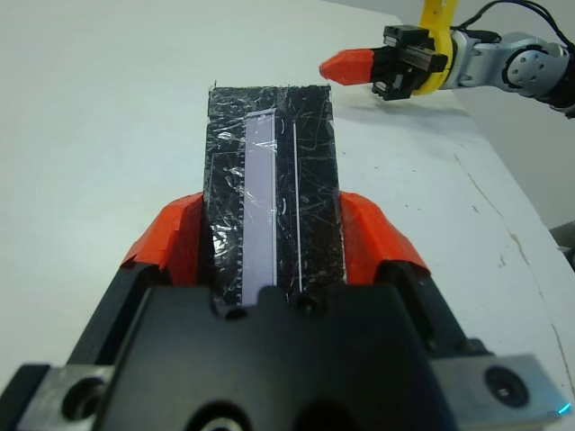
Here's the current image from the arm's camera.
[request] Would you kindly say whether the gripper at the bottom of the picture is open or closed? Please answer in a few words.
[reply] Closed around an object
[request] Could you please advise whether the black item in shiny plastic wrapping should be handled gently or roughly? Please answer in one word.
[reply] Gently
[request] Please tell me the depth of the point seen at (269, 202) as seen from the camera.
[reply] 114 millimeters
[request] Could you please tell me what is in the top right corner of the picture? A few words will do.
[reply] Part of another robot arm
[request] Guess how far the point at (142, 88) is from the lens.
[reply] 277 millimeters
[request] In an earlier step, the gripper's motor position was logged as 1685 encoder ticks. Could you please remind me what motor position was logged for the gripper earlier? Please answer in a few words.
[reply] 1685 encoder ticks
